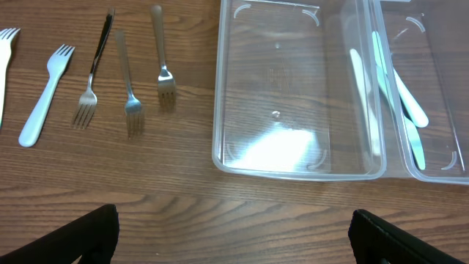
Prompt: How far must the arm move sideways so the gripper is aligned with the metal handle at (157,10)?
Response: Left by 12.8 centimeters

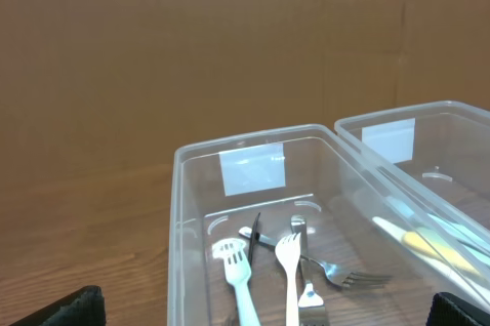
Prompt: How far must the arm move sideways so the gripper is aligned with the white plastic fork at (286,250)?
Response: Right by 1.9 centimeters

